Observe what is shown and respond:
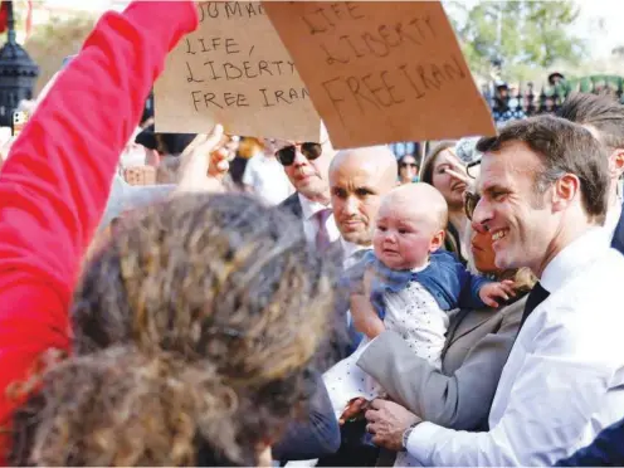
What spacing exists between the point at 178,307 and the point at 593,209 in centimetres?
164

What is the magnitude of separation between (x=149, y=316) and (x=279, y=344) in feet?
0.54

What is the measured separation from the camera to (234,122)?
2.39 meters

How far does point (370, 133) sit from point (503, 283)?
1178mm

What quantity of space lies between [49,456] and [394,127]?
99 cm

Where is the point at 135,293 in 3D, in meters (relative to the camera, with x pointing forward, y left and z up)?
(1.24, 0.22, -0.07)

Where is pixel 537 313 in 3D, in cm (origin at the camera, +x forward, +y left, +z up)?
(229, -52, -18)

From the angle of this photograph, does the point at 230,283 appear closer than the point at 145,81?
Yes

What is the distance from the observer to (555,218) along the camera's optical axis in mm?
2534

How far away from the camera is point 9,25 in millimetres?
15019

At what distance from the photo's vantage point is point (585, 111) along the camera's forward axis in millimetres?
3896

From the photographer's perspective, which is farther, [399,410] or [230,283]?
[399,410]

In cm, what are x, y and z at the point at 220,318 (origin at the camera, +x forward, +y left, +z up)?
(121, 11, -10)

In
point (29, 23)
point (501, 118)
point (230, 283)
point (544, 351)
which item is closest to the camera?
point (230, 283)

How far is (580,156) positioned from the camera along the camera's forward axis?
101 inches

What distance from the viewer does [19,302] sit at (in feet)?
4.45

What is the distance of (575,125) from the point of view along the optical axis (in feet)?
8.57

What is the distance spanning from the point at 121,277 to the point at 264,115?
1.13 m

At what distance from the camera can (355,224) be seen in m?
3.92

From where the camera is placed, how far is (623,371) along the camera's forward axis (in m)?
2.20

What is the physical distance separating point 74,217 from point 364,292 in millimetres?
1525

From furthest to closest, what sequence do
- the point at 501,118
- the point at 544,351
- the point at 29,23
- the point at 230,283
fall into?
1. the point at 29,23
2. the point at 501,118
3. the point at 544,351
4. the point at 230,283

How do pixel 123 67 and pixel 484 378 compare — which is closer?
pixel 123 67
